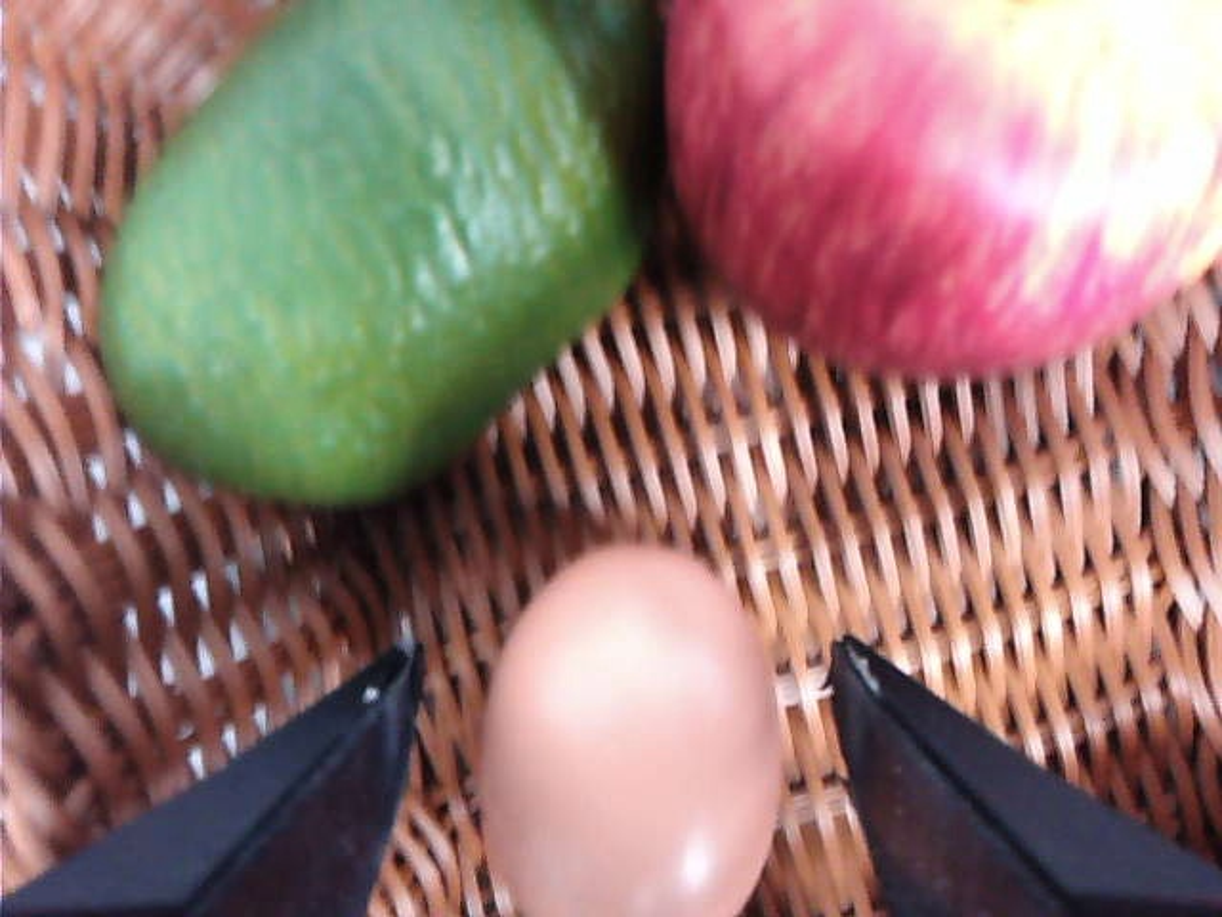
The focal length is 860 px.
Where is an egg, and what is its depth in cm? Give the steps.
Position in the image: (631, 759)
Edge pixels: (484, 731), (778, 731)
Size in the image = 778 − 484 = 294 px
Real size ≈ 4.1 cm
Depth = focal length × real size ÷ size in the image = 860 × 4.1 ÷ 294 = 12.0 cm
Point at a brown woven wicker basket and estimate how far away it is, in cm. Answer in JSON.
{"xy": [1012, 533], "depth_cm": 14.2}
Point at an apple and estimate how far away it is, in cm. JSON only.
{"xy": [940, 186], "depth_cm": 7.4}
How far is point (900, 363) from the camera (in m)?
0.10
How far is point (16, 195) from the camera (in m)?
0.12
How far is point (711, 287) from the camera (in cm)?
14.2
